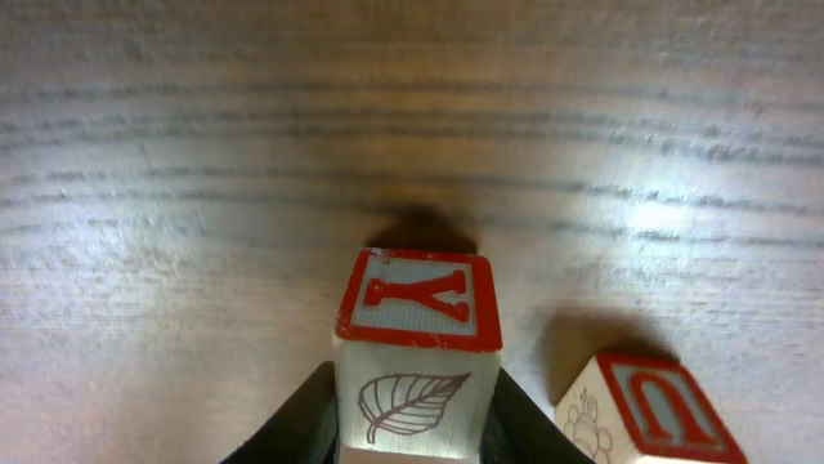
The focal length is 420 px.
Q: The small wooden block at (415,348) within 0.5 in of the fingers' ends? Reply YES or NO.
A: NO
